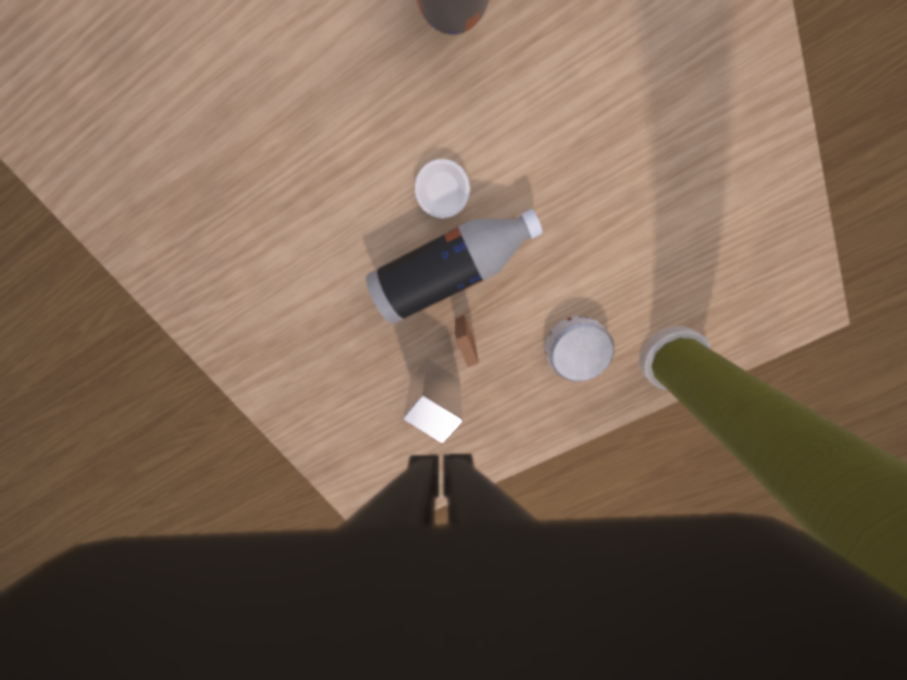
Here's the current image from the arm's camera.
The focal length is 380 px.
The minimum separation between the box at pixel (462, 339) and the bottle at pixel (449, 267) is 4.0 centimetres.
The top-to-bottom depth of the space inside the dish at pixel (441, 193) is 1.1 centimetres.
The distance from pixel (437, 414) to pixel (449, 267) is 17.1 centimetres.
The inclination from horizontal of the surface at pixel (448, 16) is 90 degrees.
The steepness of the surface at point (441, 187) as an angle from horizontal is 0 degrees.
